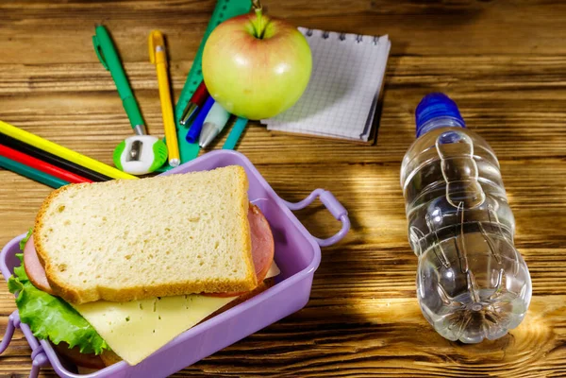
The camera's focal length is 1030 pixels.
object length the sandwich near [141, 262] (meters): 0.14
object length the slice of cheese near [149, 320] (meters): 0.10
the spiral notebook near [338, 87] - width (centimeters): 8
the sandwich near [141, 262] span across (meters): 0.09
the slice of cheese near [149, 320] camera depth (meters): 0.55
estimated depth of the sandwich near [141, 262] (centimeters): 57
